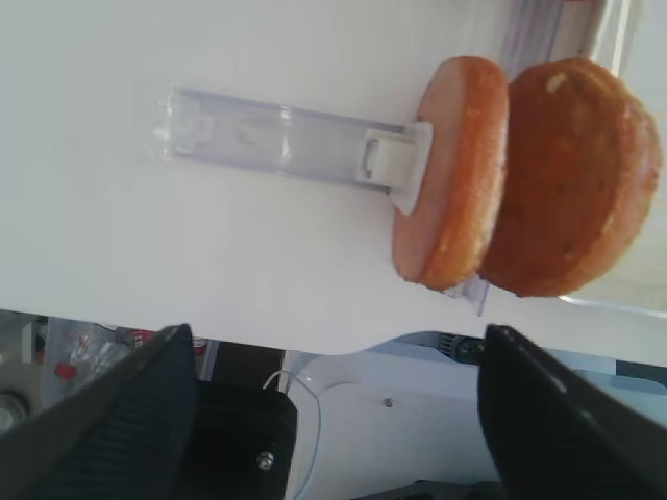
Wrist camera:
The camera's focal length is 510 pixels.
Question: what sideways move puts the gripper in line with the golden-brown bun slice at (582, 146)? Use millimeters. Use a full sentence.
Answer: The lateral shift required before the jaws line up with the golden-brown bun slice at (582, 146) is 86 millimeters right.

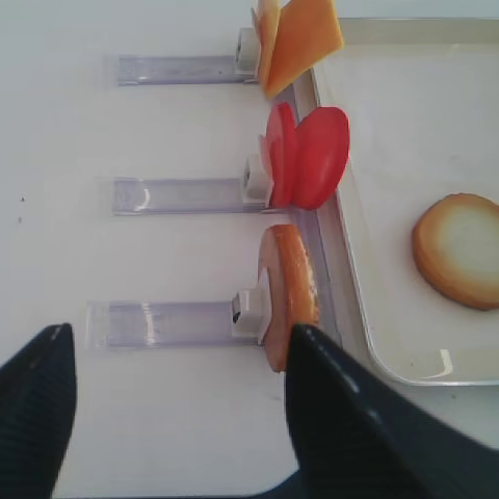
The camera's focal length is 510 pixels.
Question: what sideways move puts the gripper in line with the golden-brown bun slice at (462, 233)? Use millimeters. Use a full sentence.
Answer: The lateral shift required before the jaws line up with the golden-brown bun slice at (462, 233) is 225 millimeters right.

